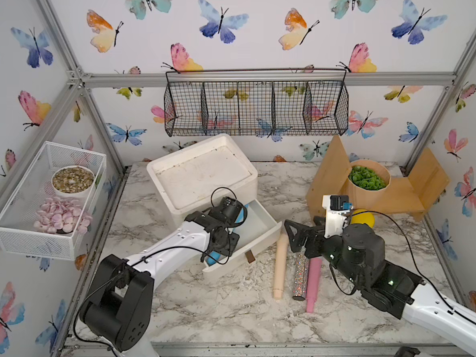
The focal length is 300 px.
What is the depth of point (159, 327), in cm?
84.7
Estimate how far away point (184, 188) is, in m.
0.854
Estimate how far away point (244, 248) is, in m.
0.838
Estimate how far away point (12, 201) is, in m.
0.629
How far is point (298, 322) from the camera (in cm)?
85.1
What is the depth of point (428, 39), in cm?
88.8
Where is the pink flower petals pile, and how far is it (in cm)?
(57, 215), 63.7 cm
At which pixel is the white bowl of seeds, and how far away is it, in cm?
(69, 180), 73.5 cm
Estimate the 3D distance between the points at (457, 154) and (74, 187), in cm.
113.1
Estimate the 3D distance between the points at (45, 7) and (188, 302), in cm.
87.9
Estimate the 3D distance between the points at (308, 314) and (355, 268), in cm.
34.8
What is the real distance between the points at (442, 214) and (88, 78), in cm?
127.2
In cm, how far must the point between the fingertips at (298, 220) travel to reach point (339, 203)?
14.2
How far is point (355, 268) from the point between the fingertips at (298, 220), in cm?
19.5
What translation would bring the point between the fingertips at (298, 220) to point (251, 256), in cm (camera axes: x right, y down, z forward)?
-11.4, 11.1, 11.6
